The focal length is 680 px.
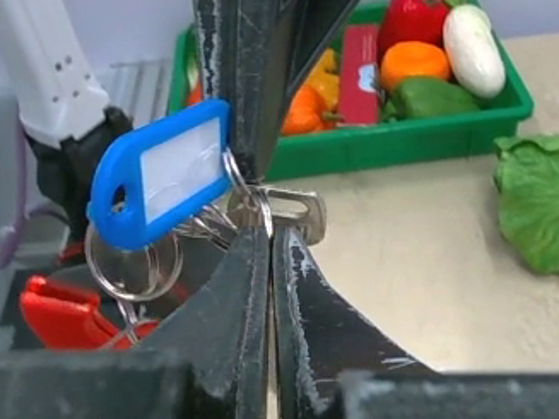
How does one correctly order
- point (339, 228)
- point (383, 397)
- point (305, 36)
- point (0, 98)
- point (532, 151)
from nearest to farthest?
1. point (383, 397)
2. point (305, 36)
3. point (532, 151)
4. point (339, 228)
5. point (0, 98)

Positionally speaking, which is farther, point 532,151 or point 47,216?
point 47,216

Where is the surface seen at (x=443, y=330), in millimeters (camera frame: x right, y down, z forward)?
(135, 99, 566)

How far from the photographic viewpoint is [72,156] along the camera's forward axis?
1.859ft

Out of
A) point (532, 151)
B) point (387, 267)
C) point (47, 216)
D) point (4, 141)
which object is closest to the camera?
point (532, 151)

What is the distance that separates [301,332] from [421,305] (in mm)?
518

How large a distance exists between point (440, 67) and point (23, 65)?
43.1cm

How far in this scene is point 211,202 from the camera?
0.149 m

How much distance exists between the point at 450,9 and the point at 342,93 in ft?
0.575

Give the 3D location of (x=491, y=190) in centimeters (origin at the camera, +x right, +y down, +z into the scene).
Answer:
(20.9, -1.9, 66.4)

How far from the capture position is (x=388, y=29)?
2.564 ft

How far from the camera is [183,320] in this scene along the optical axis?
0.091m

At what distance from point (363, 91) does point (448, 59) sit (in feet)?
0.331

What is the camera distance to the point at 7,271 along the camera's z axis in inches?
26.10

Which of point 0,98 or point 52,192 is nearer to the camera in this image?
point 52,192

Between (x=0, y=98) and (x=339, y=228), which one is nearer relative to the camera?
(x=339, y=228)

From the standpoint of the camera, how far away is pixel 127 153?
4.92 inches

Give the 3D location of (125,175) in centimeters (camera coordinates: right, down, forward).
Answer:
(-2.9, -0.7, 12.6)

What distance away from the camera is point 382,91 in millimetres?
729

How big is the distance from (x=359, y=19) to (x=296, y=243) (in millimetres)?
741

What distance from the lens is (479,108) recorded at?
2.297 ft

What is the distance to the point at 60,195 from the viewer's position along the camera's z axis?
615 mm
